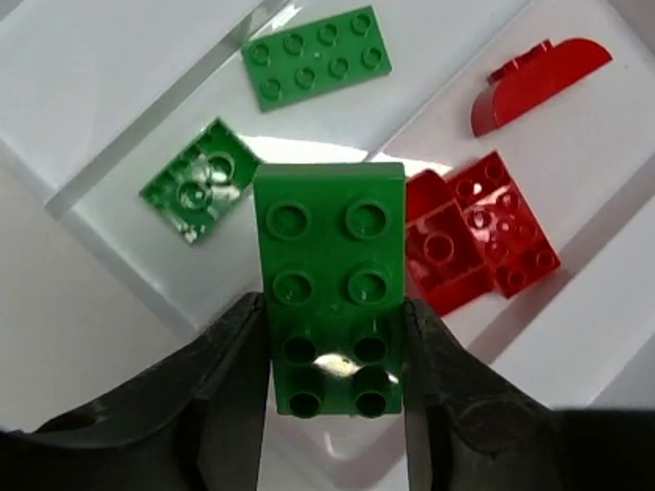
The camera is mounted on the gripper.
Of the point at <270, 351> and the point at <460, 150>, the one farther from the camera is the point at <460, 150>.
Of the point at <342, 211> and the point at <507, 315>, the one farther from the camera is the point at <507, 315>.
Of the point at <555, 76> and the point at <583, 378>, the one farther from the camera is the point at <583, 378>.
